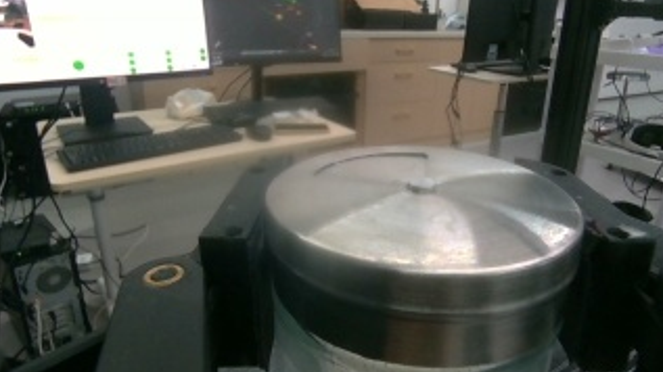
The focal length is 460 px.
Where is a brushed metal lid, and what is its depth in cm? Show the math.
Position in the image: (425, 235)
Opposite edges: (275, 256), (576, 256)
Apparent size = 576 - 275 = 301 px
Real size ≈ 4.8 cm
Depth = focal length × real size / apparent size = 460 × 4.8 / 301 = 7.3 cm
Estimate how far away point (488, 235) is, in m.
0.072
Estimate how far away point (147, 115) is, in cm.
145.1
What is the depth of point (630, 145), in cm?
153.6
